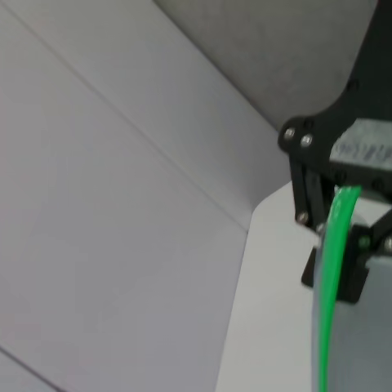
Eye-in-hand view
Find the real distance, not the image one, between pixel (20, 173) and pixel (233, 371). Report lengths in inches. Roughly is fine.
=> around 12 inches
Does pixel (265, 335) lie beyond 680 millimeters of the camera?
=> no
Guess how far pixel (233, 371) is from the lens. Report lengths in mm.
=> around 544 millimeters
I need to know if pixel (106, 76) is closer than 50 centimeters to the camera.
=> no
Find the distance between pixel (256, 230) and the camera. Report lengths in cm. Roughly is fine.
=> around 73 centimeters
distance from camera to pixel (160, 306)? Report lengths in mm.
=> around 551 millimeters
